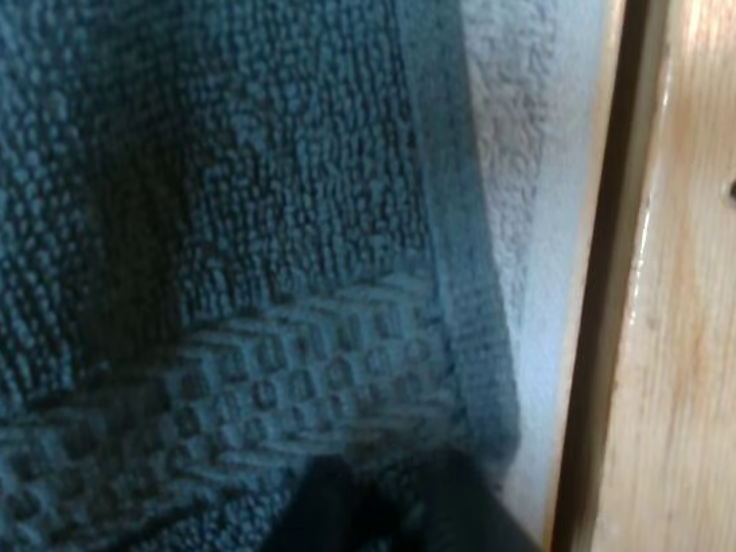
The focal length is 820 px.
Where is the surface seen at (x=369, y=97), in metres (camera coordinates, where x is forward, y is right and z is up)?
(0.092, 0.000, 0.020)

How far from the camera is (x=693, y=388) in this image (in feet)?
0.357

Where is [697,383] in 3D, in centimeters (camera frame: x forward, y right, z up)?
(10.9, 4.3, -1.4)

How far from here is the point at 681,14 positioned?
3.81 inches

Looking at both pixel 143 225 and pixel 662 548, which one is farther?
pixel 662 548

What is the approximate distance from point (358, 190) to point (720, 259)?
0.155 feet

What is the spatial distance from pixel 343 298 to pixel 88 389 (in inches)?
1.17

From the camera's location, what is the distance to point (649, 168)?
10.1cm

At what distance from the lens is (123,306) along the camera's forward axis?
8.9cm

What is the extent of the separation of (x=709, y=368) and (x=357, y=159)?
0.055 metres

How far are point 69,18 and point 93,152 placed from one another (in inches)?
0.51

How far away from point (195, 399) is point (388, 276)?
0.086 ft

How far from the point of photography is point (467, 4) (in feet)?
0.305

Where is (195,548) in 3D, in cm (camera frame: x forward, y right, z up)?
(9.6, -2.0, -3.2)

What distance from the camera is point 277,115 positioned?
0.090 metres

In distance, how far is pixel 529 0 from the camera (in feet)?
0.312

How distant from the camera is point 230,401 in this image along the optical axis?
93 millimetres

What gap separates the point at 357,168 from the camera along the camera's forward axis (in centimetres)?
9.3

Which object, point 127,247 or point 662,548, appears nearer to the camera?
point 127,247
